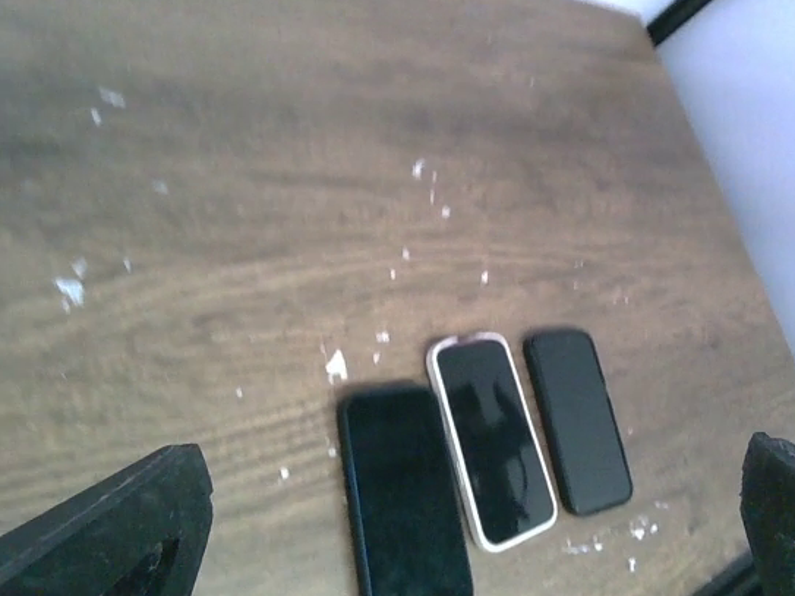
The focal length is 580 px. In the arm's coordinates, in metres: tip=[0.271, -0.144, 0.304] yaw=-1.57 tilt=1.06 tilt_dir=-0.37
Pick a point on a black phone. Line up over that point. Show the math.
Black phone: at (593, 478)
Going straight down, the gripper lands at: (192, 555)
Gap right in the picture ≈ 0.292 m
Gap up in the picture ≈ 0.062 m
Picture right, in the arm's axes = (cos(yaw), sin(yaw)) = (cos(-1.57), sin(-1.57)) = (0.001, -1.000)
Picture up, in the arm's axes = (-sin(yaw), cos(yaw)) = (1.000, 0.001)
Move = gap right * picture right + gap up * picture up = 0.292 * (0.001, -1.000) + 0.062 * (1.000, 0.001) = (0.062, -0.292) m
New position = tip + move = (0.271, -0.144) + (0.062, -0.292) = (0.333, -0.436) m
Length of the move = sqrt(0.062^2 + (-0.292)^2) = 0.299 m
Lined up before the move (within 0.02 m)? 0.299 >= 0.02, so no
